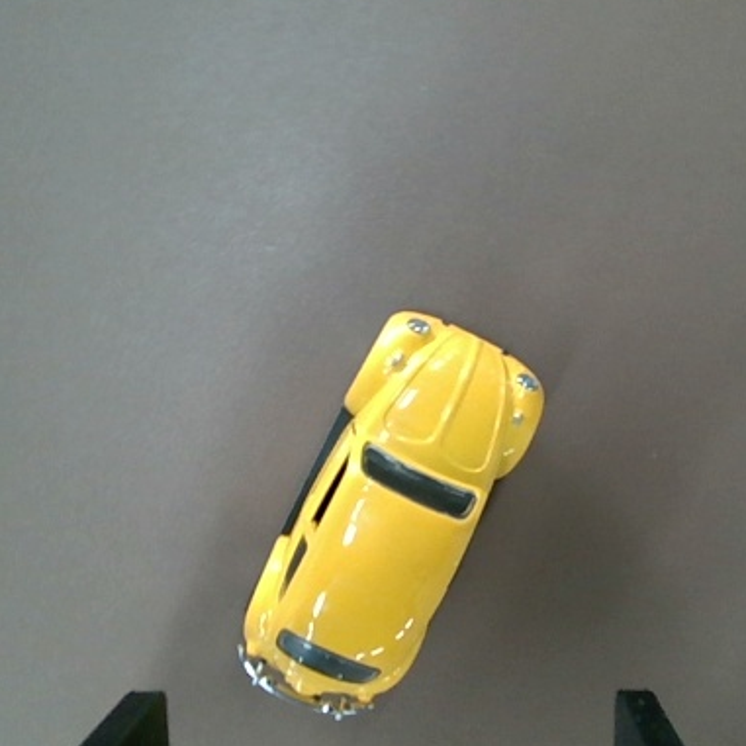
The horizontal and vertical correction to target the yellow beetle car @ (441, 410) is 1.0cm right and 6.2cm up.
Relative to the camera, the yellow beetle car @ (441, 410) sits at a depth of 18.5cm.
